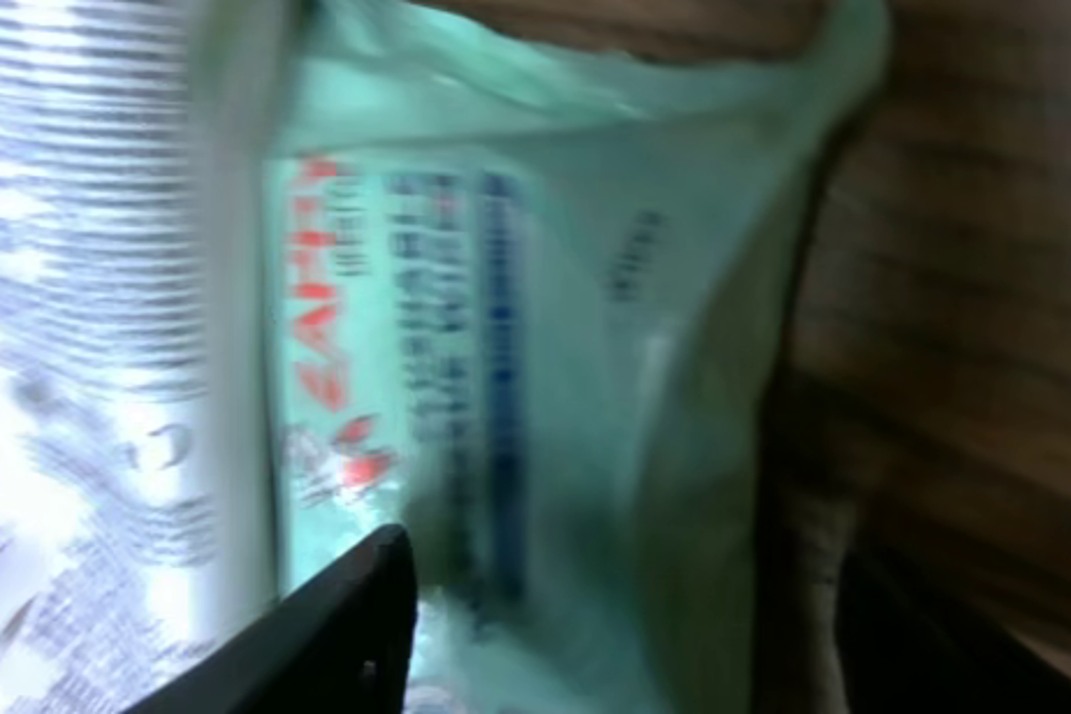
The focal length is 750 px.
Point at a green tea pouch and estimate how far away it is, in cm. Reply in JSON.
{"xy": [536, 195], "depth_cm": 7.6}
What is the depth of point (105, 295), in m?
0.09
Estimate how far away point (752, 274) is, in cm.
8.2
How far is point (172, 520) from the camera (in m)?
0.10
